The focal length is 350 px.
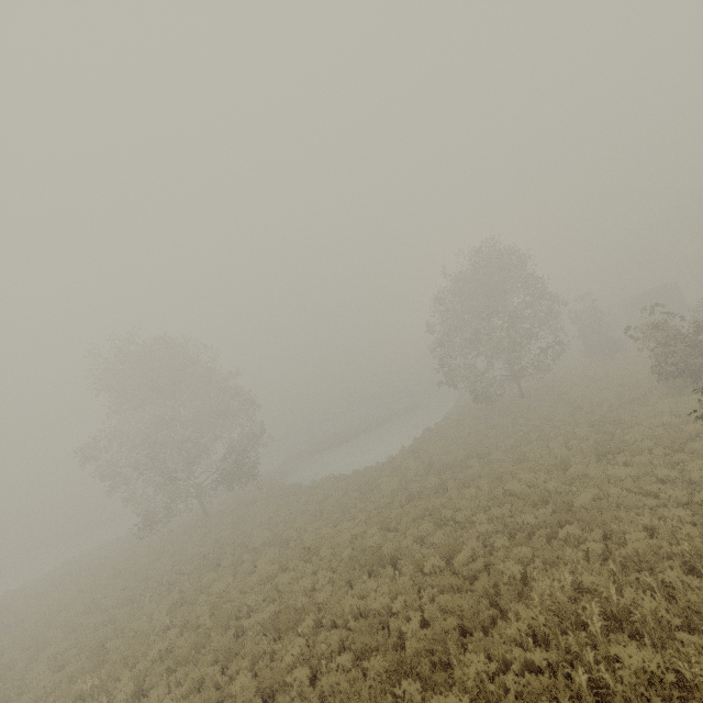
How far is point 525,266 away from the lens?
29062mm

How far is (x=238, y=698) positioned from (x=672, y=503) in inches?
459

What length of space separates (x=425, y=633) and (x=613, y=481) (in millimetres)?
8056

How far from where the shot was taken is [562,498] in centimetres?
1141

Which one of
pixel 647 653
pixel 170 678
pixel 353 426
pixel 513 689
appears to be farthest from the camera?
pixel 353 426

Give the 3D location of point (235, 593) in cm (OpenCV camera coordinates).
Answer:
(-463, 967, 1403)

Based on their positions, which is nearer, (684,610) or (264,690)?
(684,610)

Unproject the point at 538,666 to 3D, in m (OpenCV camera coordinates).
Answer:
(3.53, 5.93, 6.62)

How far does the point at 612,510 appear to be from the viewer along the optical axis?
1002 centimetres

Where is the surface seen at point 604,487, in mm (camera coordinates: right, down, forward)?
(8013, 4294, 11125)

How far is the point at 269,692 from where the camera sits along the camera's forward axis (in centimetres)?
828

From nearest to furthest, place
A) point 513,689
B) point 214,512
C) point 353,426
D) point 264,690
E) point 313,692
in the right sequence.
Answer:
point 513,689
point 313,692
point 264,690
point 214,512
point 353,426

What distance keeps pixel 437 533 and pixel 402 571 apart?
72.8 inches

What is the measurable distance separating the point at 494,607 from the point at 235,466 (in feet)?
91.8

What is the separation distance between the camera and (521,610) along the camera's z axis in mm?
7301

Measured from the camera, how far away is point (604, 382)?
25.7 meters

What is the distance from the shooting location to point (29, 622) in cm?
2031

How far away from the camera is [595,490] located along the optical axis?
37.1ft

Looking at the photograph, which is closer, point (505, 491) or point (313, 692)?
point (313, 692)

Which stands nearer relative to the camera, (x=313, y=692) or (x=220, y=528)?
(x=313, y=692)

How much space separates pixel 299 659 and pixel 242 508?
2444 cm

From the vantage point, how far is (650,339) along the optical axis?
18.7 meters
